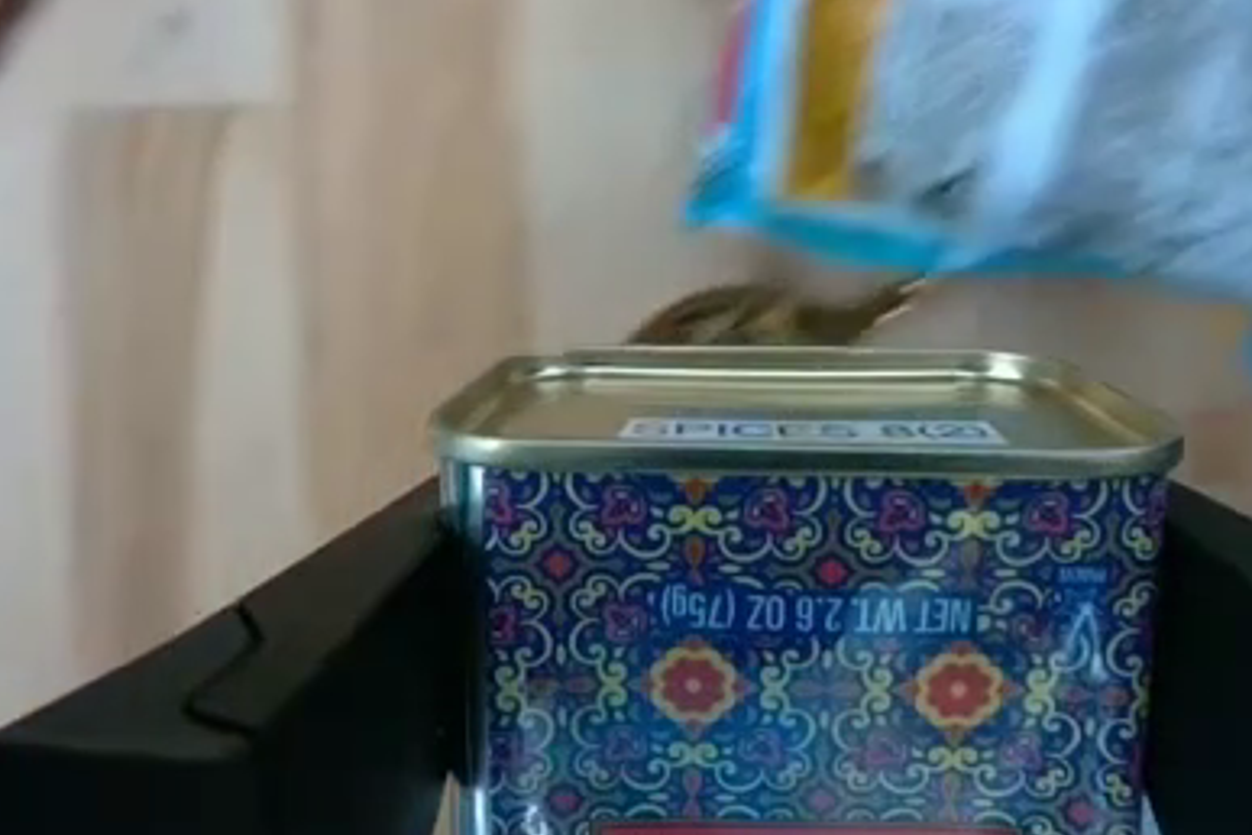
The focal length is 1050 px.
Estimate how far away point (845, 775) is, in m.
0.09
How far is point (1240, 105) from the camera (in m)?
0.16
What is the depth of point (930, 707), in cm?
8.4
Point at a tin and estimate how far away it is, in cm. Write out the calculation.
Pixel: (803, 626)
Endpoints: (477, 623), (1150, 623)
Size in pixels = 1150 − 477 = 673 px
Real size ≈ 5.3 cm
Depth = focal length × real size / size in pixels = 1050 × 5.3 / 673 = 8.3 cm
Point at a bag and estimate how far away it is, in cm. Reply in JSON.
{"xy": [1053, 11], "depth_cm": 15.9}
